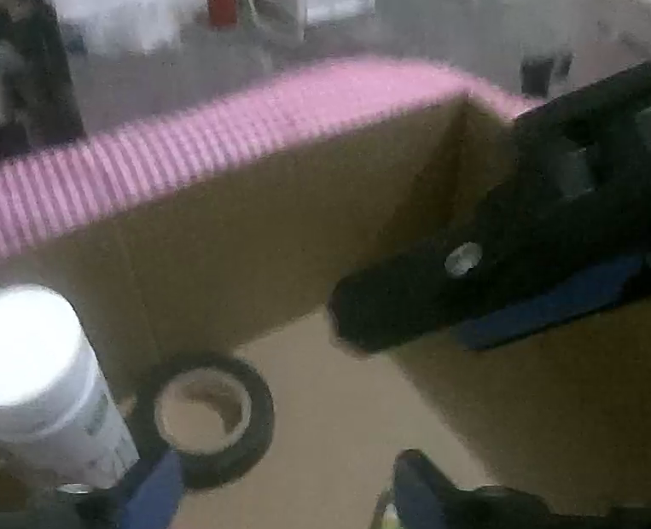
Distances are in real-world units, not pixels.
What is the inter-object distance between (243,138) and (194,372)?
198 millimetres

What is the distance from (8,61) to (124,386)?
860mm

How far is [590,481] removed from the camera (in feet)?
0.898

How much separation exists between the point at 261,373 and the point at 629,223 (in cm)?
24.7

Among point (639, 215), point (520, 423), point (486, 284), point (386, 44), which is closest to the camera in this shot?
point (639, 215)

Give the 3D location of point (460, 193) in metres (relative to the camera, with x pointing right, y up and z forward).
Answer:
(0.074, 0.039, 0.345)

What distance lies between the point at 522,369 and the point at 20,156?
100.3 centimetres

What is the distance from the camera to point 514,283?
10.8 cm

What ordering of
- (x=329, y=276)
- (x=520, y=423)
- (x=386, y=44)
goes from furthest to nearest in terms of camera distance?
(x=386, y=44) → (x=329, y=276) → (x=520, y=423)

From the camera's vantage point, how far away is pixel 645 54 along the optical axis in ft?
2.066

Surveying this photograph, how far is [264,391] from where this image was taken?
0.966 ft

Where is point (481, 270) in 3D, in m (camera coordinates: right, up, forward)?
(0.027, -0.001, 0.111)

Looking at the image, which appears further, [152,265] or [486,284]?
[152,265]

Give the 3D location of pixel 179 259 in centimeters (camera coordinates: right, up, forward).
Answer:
(-6.3, 0.2, 27.2)

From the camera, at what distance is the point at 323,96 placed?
1.595ft

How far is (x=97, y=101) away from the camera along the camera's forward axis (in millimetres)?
1399

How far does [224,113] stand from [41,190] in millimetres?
142

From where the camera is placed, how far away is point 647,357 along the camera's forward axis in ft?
0.856

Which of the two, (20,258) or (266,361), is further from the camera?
(266,361)

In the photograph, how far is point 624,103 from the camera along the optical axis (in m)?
0.093

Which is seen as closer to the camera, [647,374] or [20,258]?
[20,258]

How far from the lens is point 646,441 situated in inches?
10.39
